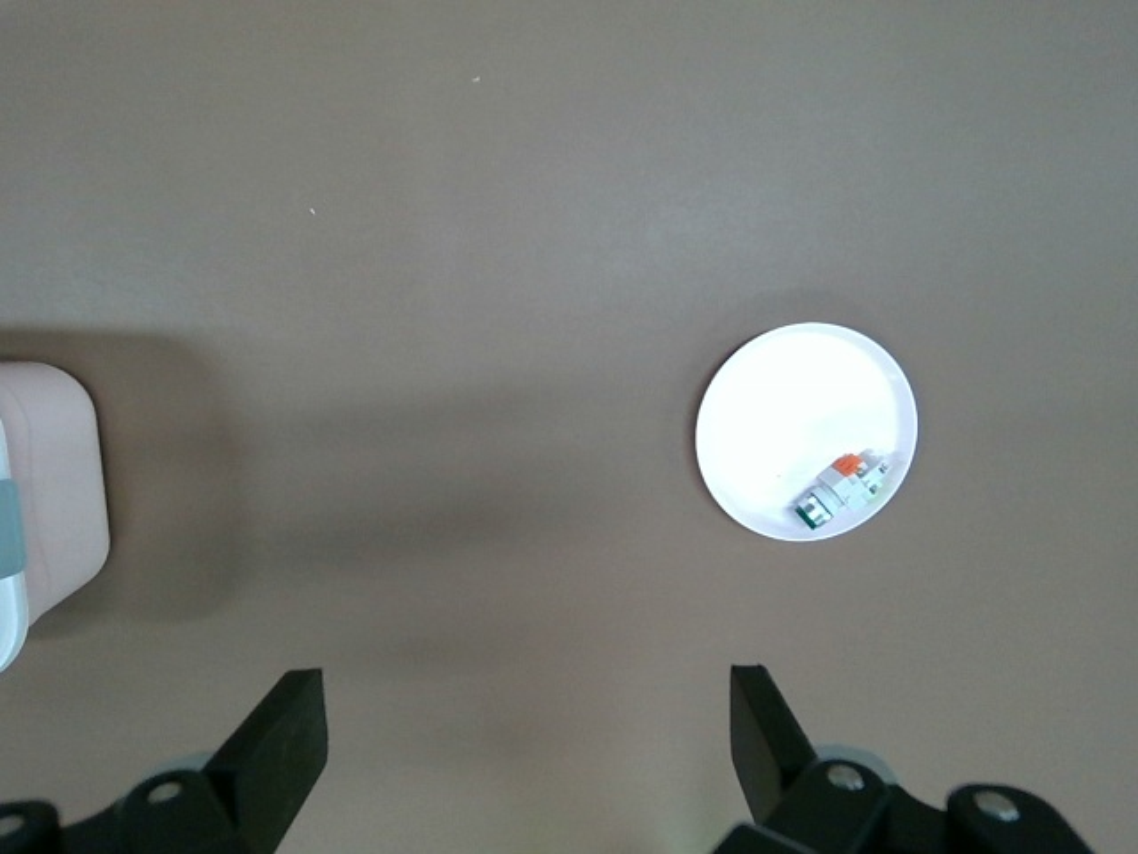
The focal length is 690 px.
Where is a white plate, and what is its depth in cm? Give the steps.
Location: (811, 392)
Opposite edges: (696, 431), (916, 431)
Size in pixels = 916 - 696 = 220 px
Real size ≈ 18.4 cm
Depth = focal length × real size / size in pixels = 690 × 18.4 / 220 = 57.7 cm
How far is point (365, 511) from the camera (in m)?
0.601
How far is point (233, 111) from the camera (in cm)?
54.2
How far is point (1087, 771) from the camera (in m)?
0.644
